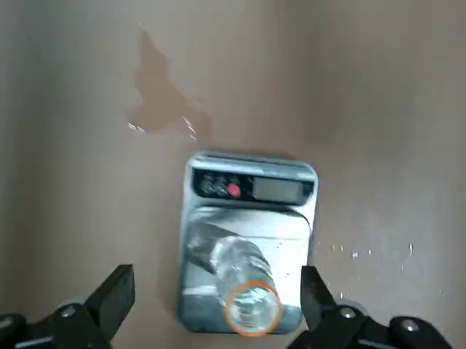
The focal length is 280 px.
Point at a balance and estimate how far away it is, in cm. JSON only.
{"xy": [250, 205], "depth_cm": 32.5}
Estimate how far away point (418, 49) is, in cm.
34.5
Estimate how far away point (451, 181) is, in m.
0.361
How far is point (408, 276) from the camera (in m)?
0.363
